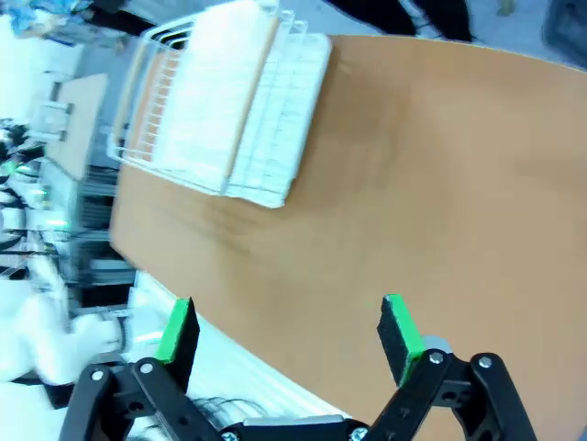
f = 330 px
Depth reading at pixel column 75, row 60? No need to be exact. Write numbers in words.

three hundred ninety-five centimetres

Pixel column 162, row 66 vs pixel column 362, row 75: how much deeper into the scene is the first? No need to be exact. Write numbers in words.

thirty-five centimetres

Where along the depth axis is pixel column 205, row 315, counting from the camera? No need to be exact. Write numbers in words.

sixty-eight centimetres

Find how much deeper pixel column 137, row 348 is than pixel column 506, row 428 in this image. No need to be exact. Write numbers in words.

seventy-three centimetres

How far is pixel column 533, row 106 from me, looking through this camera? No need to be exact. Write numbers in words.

thirty-four centimetres

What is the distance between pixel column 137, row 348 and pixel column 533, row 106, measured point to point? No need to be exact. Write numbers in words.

one hundred one centimetres

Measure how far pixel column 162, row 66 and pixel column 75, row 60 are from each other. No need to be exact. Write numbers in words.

four hundred eighty-two centimetres

